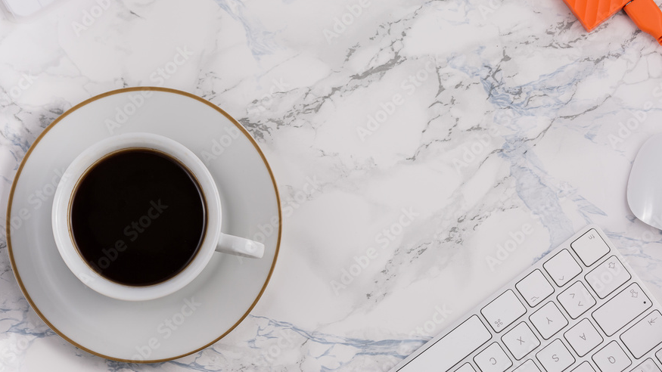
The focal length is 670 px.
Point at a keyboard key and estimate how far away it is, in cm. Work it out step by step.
Location: (621, 309)
Edges: (598, 325), (644, 293)
Size in pixels = sqrt((644 - 598)^2 + (325 - 293)^2) = 56 px
Actual size ≈ 3.1 cm
Depth = focal length * actual size / size in pixels = 670 * 3.1 / 56 = 37.1 cm
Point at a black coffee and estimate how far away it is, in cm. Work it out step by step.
Location: (137, 216)
Edges: (123, 150), (152, 283)
Size in pixels = sqrt((152 - 123)^2 + (283 - 150)^2) = 136 px
Actual size ≈ 7.0 cm
Depth = focal length * actual size / size in pixels = 670 * 7.0 / 136 = 34.5 cm
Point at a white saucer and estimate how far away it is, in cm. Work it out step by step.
Location: (186, 305)
Edges: (82, 348), (213, 105)
Size in pixels = sqrt((213 - 82)^2 + (348 - 105)^2) = 276 px
Actual size ≈ 14.5 cm
Depth = focal length * actual size / size in pixels = 670 * 14.5 / 276 = 35.2 cm
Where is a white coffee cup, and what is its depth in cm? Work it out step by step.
Location: (211, 218)
Edges: (54, 198), (264, 245)
Size in pixels = sqrt((264 - 54)^2 + (245 - 198)^2) = 215 px
Actual size ≈ 10.5 cm
Depth = focal length * actual size / size in pixels = 670 * 10.5 / 215 = 32.7 cm
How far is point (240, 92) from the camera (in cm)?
38.3
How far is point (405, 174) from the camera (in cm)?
38.7
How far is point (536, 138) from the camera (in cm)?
39.4
